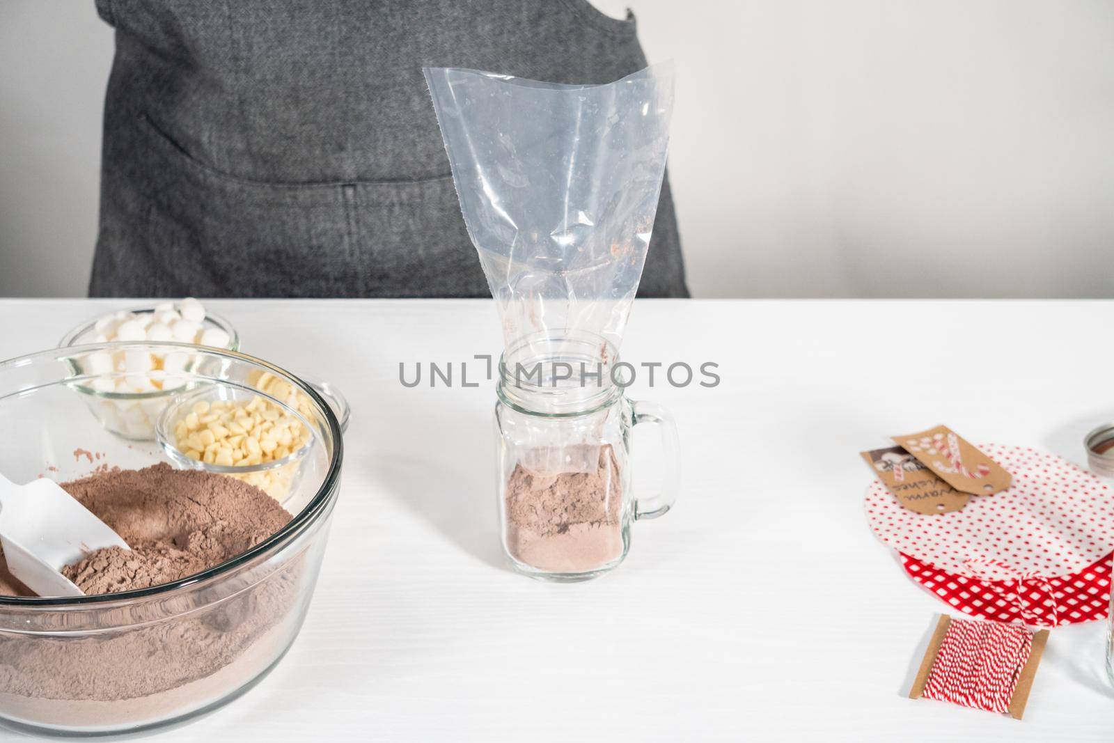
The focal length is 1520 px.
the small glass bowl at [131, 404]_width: 0.10 meters.
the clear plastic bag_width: 0.14 meters.
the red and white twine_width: 0.07 meters.
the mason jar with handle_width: 0.10 meters.
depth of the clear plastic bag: 0.84 meters.
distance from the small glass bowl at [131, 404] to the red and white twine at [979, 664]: 0.53 meters.
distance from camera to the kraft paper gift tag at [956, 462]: 0.99 meters.
